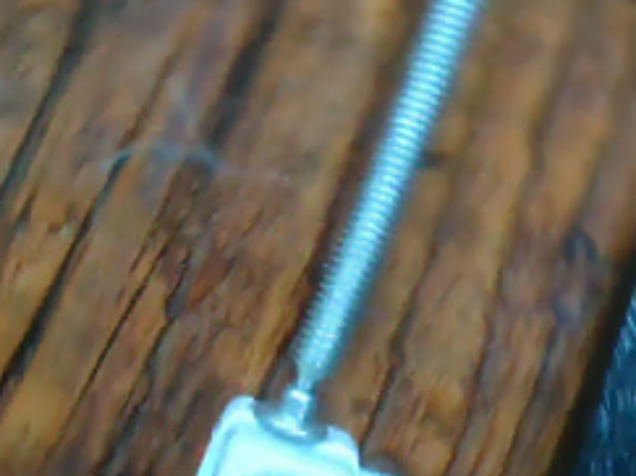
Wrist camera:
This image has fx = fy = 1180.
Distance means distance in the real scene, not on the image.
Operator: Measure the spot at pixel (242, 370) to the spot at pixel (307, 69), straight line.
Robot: 0.098 metres
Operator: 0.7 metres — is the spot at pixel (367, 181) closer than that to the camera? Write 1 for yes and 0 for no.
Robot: 1
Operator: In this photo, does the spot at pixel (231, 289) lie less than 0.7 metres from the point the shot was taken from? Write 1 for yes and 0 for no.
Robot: 1
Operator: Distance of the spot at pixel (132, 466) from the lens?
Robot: 0.381 metres
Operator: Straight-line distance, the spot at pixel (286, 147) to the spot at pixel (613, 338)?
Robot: 0.118 metres
